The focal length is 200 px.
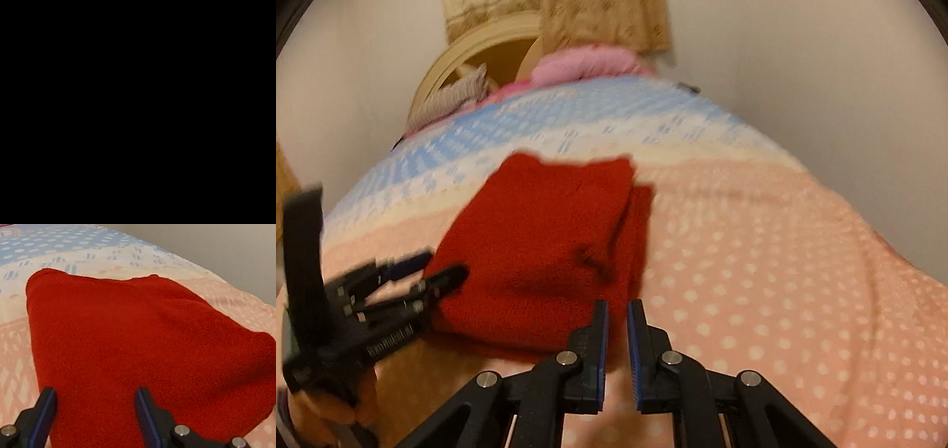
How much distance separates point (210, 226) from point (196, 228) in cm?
12.5

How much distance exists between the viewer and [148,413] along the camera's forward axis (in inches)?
3.71

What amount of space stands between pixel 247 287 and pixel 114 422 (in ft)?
4.313

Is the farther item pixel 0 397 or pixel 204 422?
pixel 0 397

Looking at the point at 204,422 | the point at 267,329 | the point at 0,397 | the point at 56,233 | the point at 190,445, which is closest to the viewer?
the point at 190,445

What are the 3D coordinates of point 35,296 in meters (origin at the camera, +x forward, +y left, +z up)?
(0.203, 0.114, 0.046)

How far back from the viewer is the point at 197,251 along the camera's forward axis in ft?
4.384

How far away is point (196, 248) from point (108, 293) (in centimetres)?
133.8

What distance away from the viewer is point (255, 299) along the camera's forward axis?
0.451 m

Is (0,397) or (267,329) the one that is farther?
(267,329)

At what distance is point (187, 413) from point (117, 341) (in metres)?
0.077

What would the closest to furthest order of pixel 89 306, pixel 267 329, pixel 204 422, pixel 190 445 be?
pixel 190 445 < pixel 204 422 < pixel 89 306 < pixel 267 329

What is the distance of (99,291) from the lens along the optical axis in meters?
0.222

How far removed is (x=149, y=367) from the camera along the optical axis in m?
0.144

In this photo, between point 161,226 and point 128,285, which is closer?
point 128,285

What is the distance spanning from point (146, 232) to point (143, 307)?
5.517 feet

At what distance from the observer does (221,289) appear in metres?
0.417

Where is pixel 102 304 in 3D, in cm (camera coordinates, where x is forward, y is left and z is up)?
(20.2, 3.6, 3.2)

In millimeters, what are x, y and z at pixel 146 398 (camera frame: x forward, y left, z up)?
(106, -5, -33)

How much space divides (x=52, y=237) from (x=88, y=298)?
20.20 inches

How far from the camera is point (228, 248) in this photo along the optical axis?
1.141 meters

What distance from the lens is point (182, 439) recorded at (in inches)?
2.95

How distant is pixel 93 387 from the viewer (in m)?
0.123
